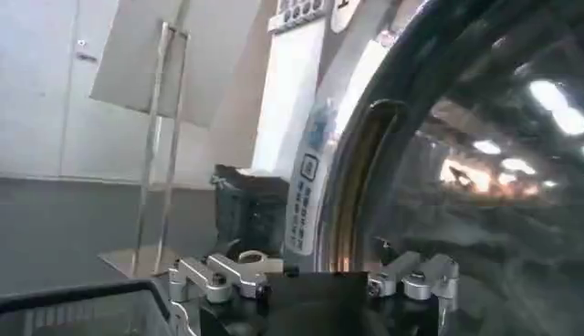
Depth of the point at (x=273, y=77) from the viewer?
75.0 inches

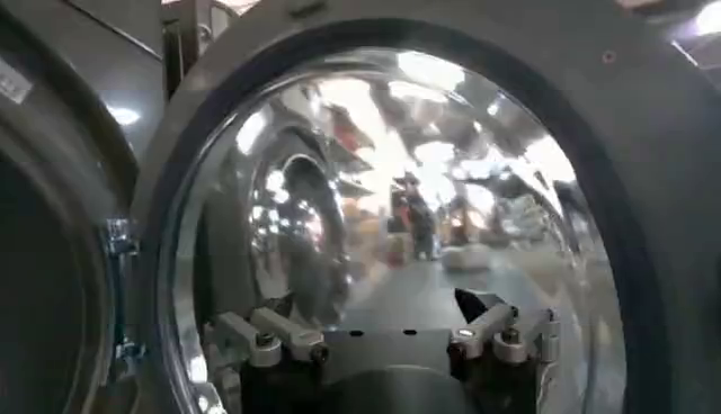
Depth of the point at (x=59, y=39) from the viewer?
14.5 inches

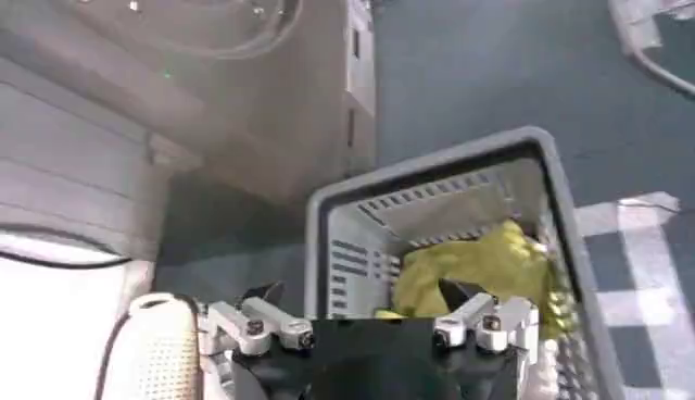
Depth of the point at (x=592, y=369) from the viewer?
10.9 inches

